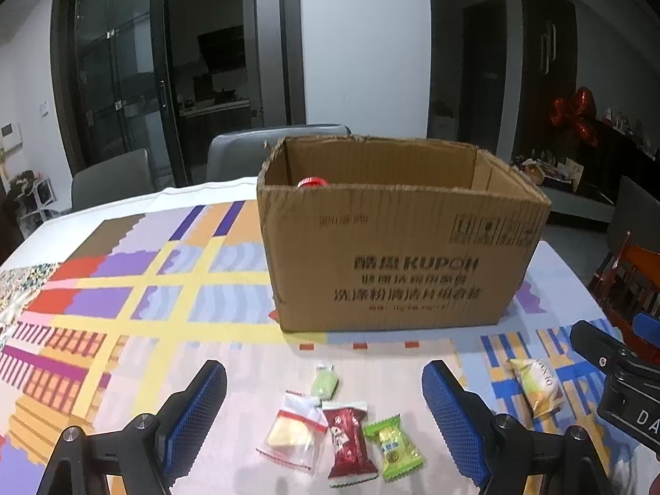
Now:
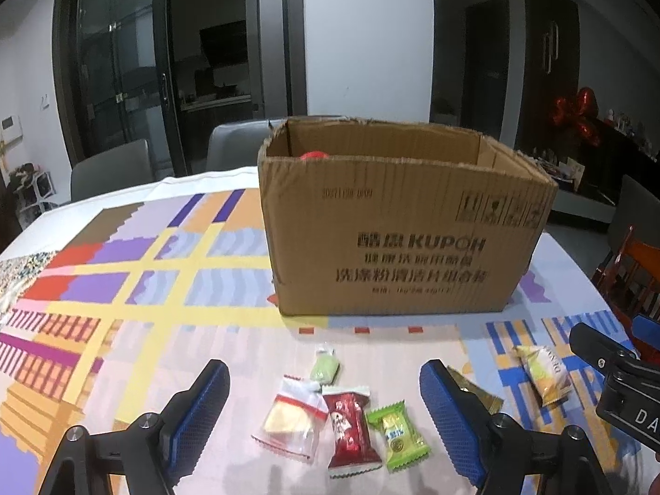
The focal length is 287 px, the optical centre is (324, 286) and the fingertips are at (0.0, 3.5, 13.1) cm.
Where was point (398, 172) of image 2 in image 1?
[392, 199]
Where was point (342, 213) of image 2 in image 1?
[339, 238]
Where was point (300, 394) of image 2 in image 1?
[302, 409]
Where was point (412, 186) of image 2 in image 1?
[406, 212]
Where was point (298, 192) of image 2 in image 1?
[296, 219]
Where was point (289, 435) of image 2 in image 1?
[291, 448]
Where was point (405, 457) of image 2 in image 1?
[400, 467]
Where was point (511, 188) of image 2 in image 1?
[504, 209]
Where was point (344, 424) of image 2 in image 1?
[342, 438]
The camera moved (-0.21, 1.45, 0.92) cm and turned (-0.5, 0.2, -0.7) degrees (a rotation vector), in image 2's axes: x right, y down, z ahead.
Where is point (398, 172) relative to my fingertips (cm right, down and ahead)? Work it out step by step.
Same point in image 1: (392, 199)
Lens distortion: too large to triangulate
Depth by eye ≈ 16.6 cm
Right of the camera ≈ 4.6 cm
Down from the camera ≈ -7.2 cm
From the fingertips = (right, down, depth) - fingertips = (4.6, -7.2, 16.6) - (0.0, 3.5, 13.1) = (4.6, -10.7, 3.5) cm
Between the fingers? no
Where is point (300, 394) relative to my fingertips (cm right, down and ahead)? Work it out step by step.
Same point in image 1: (302, 409)
Lens distortion: too large to triangulate
Depth by eye ≈ 19.9 cm
Right of the camera ≈ -1.7 cm
Down from the camera ≈ 7.9 cm
From the fingertips = (right, down, depth) - fingertips = (-1.7, 7.9, 19.9) - (0.0, 3.5, 13.1) = (-1.7, 4.4, 6.8) cm
Between the fingers? no
